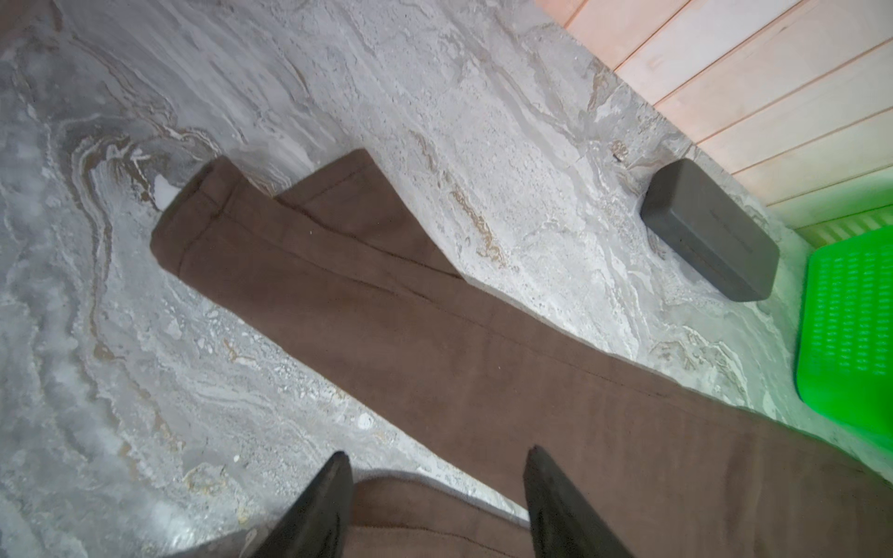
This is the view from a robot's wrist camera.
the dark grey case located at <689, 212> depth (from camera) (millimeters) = 291
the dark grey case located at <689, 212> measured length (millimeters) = 162
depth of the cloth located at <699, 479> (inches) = 12.1
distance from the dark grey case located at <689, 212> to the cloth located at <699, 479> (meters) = 0.244
